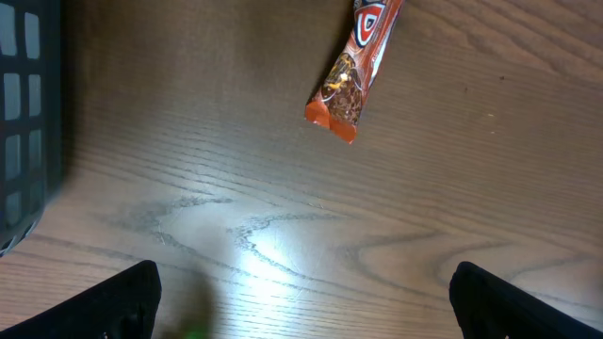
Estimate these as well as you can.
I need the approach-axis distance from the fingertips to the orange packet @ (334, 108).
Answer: about 17.9 cm
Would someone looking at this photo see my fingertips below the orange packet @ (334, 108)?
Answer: yes
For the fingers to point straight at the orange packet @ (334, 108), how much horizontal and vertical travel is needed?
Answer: 2.5 cm to the right / 0.6 cm up
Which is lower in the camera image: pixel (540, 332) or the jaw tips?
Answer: pixel (540, 332)
